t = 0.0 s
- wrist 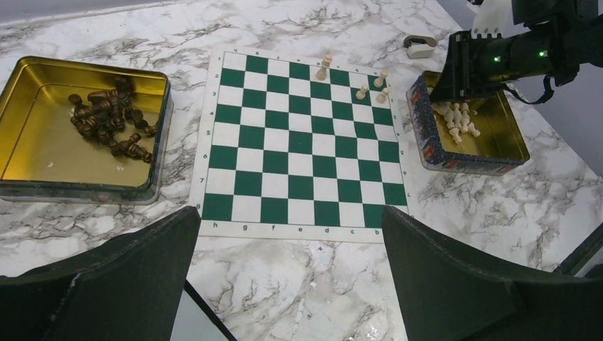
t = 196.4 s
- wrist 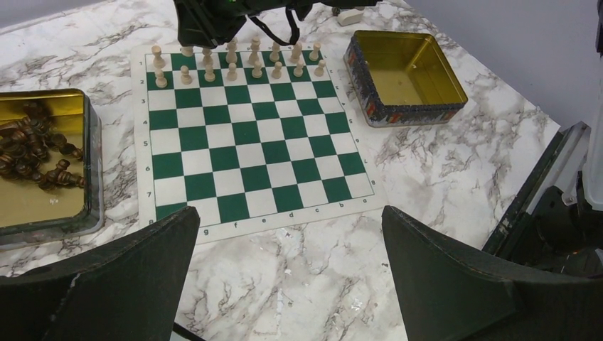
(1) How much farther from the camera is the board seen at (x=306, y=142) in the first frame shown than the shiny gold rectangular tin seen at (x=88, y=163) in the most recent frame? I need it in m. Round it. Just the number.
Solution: 0.14
